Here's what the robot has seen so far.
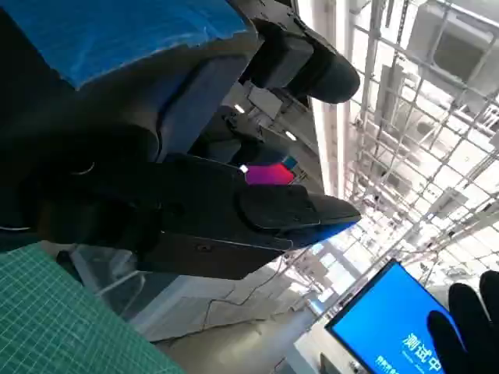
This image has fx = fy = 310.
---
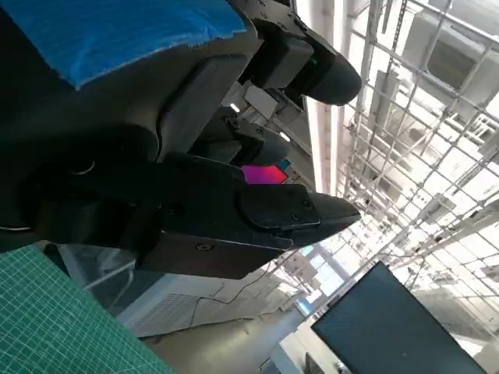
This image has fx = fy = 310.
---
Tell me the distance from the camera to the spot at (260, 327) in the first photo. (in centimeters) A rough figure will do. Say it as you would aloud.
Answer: two hundred thirty-six centimetres
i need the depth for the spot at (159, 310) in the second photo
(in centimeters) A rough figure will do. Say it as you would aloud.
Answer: one hundred twenty-eight centimetres
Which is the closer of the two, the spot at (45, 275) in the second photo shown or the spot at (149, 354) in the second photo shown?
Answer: the spot at (45, 275) in the second photo shown
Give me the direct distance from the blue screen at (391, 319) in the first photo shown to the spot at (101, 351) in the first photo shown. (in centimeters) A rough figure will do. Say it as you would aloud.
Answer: eighty-seven centimetres
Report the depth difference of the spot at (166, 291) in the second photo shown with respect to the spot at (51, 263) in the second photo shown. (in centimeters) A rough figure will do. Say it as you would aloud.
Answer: eighty-one centimetres
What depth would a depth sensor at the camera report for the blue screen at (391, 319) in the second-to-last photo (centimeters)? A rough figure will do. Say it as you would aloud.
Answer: ninety-four centimetres
